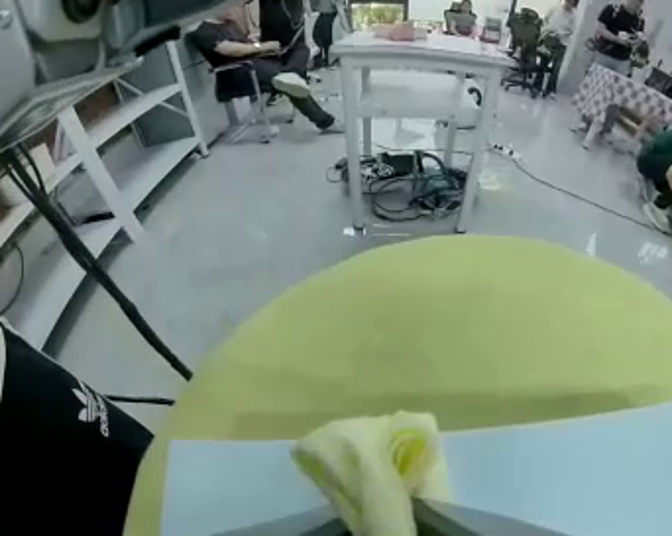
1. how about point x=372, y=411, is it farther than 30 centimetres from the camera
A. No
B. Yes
A
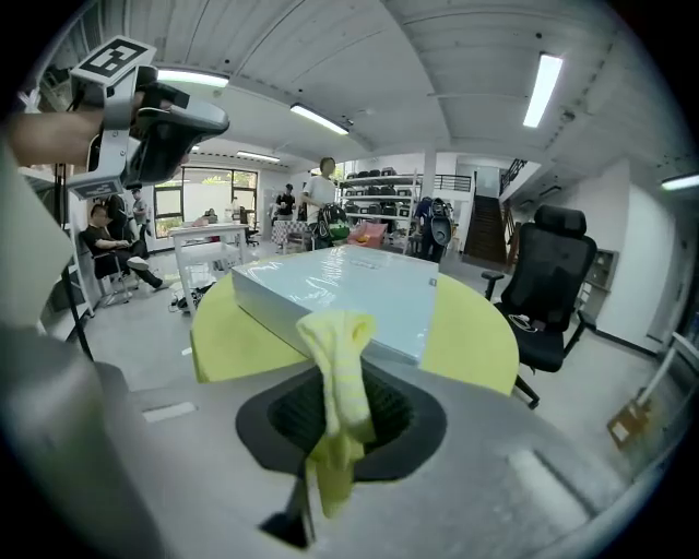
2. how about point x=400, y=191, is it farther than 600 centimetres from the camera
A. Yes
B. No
B
